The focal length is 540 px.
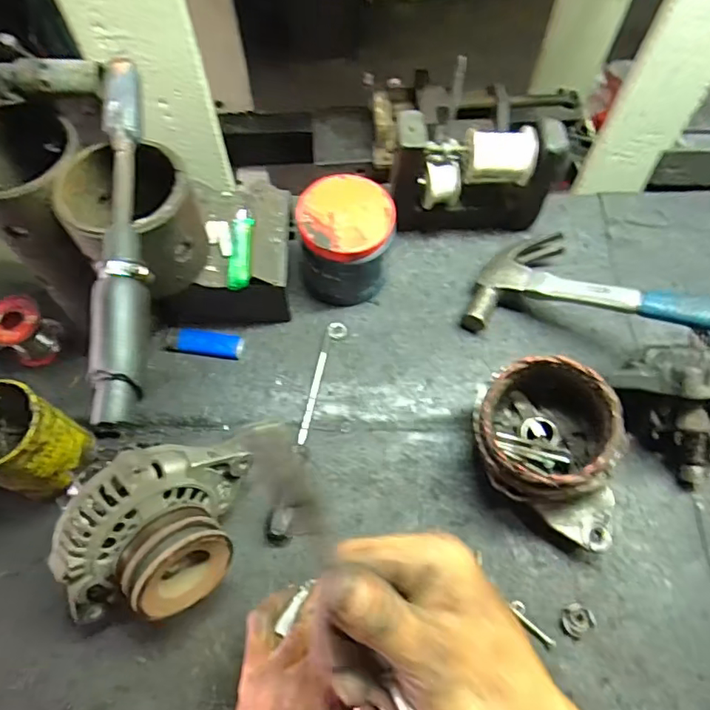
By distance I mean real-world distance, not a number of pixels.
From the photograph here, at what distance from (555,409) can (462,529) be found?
142 millimetres

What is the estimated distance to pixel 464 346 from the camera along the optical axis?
57.3cm

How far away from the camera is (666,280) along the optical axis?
619 mm

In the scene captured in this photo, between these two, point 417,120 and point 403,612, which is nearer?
point 403,612

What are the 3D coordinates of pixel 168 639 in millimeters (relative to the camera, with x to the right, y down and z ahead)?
(-161, 246, 470)

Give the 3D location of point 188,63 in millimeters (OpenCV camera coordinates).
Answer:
(-198, -345, 644)

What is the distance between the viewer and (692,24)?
0.63 m

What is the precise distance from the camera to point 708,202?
65.3 cm

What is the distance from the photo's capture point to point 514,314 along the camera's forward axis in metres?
0.59

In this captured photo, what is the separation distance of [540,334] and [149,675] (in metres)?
0.49

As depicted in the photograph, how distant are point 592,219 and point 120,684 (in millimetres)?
677

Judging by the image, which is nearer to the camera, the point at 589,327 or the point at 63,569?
the point at 63,569

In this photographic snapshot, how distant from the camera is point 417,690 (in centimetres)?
22.0

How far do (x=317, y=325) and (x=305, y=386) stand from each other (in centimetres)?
6.9

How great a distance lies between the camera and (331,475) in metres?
0.52

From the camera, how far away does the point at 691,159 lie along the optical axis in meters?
0.65

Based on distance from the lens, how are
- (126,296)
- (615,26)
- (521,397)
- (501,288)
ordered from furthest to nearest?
(615,26)
(501,288)
(521,397)
(126,296)

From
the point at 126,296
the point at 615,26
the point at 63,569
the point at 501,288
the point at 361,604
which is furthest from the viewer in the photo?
the point at 615,26

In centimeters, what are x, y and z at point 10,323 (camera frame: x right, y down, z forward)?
(-33.7, -3.1, 53.1)

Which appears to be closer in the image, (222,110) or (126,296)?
(126,296)

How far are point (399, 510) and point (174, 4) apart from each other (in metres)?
0.58

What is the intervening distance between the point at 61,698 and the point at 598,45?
3.941 feet

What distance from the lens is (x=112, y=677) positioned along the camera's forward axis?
451mm
